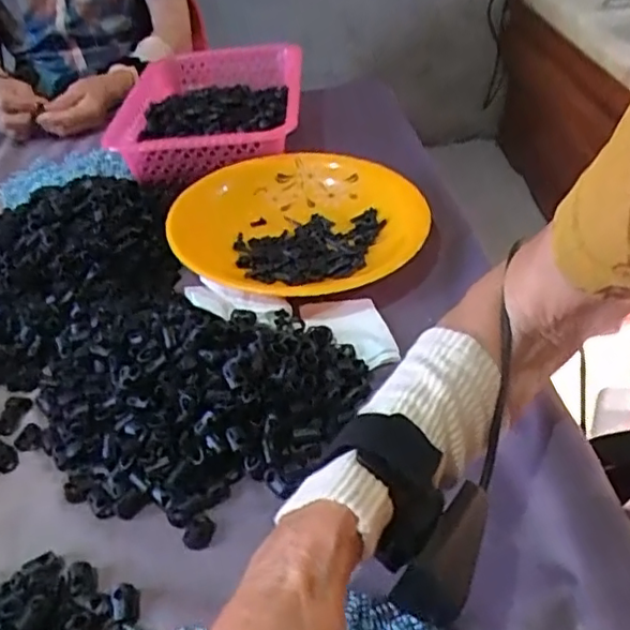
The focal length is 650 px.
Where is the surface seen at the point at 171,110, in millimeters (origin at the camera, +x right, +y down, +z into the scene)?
(-169, -242, 774)

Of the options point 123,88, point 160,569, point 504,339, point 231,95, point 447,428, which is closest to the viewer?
point 447,428

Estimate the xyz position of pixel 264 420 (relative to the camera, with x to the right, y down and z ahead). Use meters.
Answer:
(-0.035, 0.073, 0.451)

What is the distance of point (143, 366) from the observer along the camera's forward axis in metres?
0.49

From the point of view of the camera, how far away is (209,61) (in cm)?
90.7

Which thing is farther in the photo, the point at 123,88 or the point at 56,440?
the point at 123,88

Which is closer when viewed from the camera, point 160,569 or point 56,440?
point 160,569

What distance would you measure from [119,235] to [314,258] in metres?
0.19

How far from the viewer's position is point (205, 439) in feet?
1.46

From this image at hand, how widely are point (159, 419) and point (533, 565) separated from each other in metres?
0.26

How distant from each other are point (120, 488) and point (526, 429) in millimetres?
269

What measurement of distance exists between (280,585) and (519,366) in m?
0.18

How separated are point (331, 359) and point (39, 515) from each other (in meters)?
0.23

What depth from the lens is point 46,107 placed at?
0.88 m

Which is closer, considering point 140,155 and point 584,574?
point 584,574

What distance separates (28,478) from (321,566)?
290 mm

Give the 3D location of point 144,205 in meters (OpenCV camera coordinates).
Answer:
(-0.178, -0.114, 0.680)

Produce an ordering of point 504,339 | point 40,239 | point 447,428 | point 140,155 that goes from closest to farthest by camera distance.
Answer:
point 447,428
point 504,339
point 40,239
point 140,155

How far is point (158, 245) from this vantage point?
63.6 cm

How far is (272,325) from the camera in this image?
1.756ft

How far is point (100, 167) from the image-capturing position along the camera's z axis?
79.5 centimetres

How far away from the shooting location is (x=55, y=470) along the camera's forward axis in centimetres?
46.0

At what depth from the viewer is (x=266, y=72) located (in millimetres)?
924
